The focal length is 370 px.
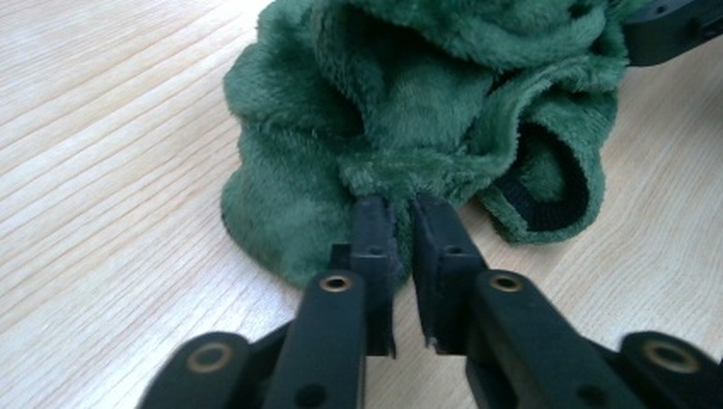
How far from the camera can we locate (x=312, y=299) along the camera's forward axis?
0.219 feet

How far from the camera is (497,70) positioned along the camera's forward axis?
4.72 inches

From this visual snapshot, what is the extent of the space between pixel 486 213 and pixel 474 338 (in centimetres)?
8.9

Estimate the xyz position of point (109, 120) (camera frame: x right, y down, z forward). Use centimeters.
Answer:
(-10.5, -3.5, 15.3)

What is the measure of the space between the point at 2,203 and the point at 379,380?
0.497ft

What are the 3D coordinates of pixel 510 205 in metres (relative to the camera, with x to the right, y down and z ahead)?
(0.055, 0.000, 0.137)

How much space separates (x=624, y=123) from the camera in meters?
0.178

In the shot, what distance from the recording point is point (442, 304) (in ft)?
0.253

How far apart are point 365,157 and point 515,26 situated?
0.065 metres

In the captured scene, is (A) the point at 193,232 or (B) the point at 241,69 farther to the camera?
(A) the point at 193,232

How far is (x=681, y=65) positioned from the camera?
198mm

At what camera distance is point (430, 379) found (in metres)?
0.128

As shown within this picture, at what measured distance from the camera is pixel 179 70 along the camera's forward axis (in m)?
0.166

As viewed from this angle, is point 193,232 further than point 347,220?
Yes

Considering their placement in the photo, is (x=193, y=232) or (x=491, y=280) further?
(x=193, y=232)

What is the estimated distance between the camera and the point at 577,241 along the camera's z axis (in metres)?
0.152

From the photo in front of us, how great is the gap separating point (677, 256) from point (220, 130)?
19.9cm

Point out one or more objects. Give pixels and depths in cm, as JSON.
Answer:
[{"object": "plush", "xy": [410, 103], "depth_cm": 10.5}, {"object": "table", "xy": [103, 154], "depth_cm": 14.7}]
